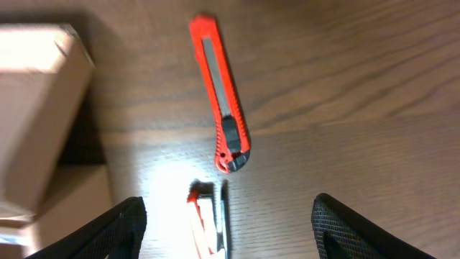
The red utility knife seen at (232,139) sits 13.1 cm from the gripper's fingertips.
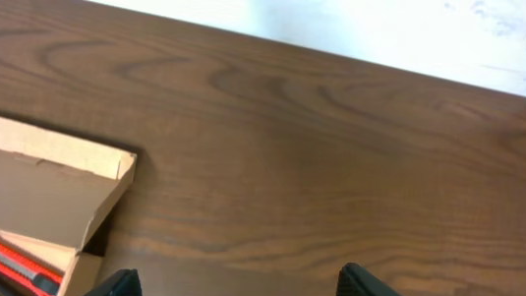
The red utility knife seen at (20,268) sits 36.8 cm from the gripper's fingertips.
